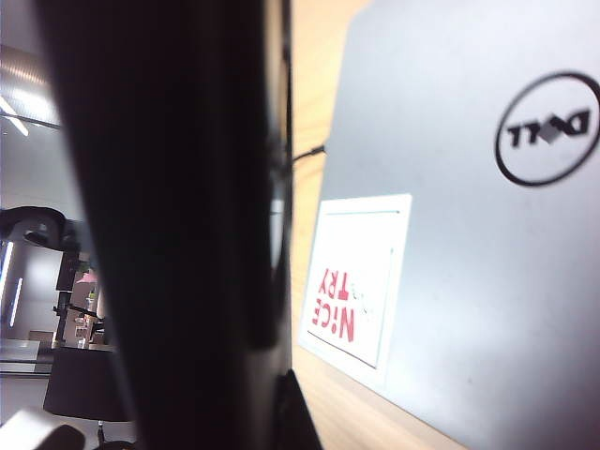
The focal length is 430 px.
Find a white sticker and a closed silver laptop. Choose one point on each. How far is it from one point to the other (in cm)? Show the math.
White sticker: pixel (355, 286), depth ≈ 23.0 cm
Closed silver laptop: pixel (487, 280), depth ≈ 15.5 cm
Offset in the image plane ≈ 4.1 cm
Depth offset = 23.0 - 15.5 = 7.5 cm
Straight-line distance = sqrt(offset in the image plane^2 + depth offset^2) = sqrt(4.1^2 + 7.5^2) = 8.5 cm
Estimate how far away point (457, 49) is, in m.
0.192
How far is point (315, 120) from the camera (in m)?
0.373
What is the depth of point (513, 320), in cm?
14.3
